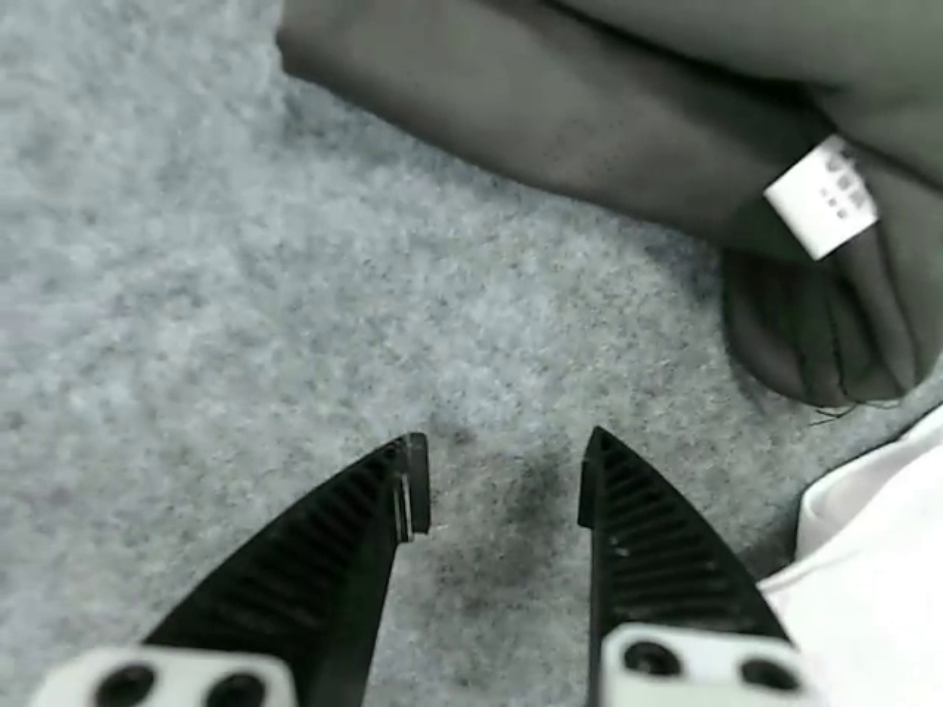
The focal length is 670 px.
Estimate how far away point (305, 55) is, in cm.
9.3
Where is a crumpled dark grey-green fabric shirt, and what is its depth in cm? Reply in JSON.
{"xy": [590, 103], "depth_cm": 10.4}
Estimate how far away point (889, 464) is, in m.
0.148
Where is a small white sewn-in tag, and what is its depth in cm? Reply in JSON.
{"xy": [821, 196], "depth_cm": 10.2}
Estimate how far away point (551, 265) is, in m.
0.126
